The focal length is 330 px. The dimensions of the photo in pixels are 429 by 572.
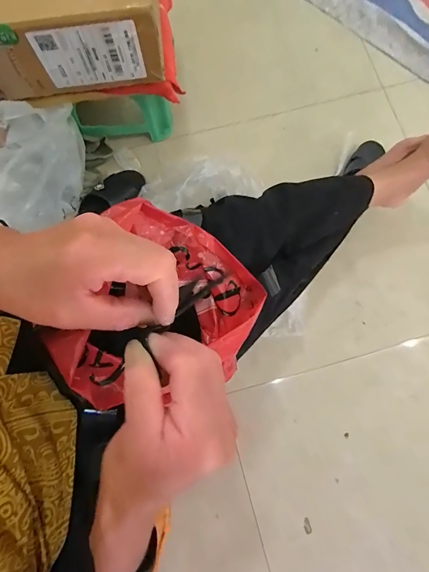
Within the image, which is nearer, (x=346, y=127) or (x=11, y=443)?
(x=11, y=443)

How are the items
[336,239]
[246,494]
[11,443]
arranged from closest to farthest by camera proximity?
[11,443] < [336,239] < [246,494]

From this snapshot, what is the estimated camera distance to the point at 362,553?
2.319ft

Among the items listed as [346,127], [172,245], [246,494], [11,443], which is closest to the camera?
[11,443]

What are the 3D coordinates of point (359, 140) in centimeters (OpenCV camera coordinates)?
(33.6, -35.1, 76.4)

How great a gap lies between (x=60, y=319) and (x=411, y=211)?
807 millimetres

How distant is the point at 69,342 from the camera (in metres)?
0.306

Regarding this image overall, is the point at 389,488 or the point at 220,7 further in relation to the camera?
the point at 220,7

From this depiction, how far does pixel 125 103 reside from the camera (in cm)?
76.1

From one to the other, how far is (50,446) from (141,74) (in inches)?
21.13

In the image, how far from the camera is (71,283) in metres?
0.164

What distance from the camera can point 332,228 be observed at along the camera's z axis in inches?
22.24

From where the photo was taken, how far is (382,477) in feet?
2.347

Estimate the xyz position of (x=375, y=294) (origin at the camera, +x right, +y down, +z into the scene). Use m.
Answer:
(0.351, 0.008, 0.754)

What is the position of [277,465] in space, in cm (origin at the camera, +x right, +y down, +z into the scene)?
(12.1, 34.6, 70.2)

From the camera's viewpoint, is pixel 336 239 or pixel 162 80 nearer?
pixel 162 80

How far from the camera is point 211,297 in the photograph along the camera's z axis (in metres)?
0.379

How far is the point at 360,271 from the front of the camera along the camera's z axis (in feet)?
2.478

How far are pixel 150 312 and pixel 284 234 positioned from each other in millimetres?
345

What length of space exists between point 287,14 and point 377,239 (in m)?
0.645

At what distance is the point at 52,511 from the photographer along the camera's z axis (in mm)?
307

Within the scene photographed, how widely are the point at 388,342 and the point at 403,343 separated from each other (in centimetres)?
4.1

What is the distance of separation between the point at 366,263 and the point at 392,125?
0.321 m
